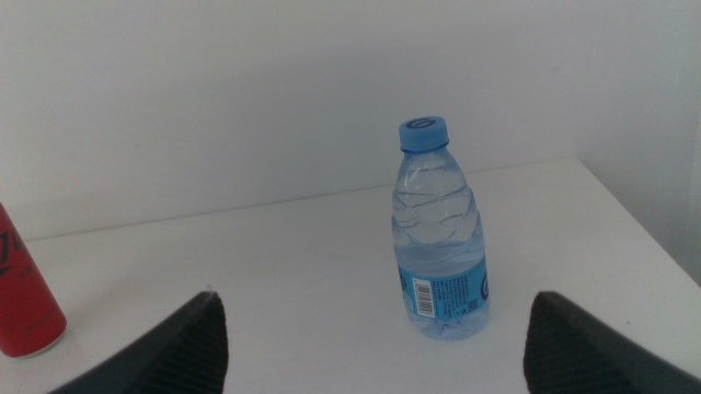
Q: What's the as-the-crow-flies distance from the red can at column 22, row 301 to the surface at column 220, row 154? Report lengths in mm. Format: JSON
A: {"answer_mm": 283}
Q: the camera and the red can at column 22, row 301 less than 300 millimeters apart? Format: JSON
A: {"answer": false}
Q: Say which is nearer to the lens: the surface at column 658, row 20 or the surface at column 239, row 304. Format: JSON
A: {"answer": "surface at column 239, row 304"}
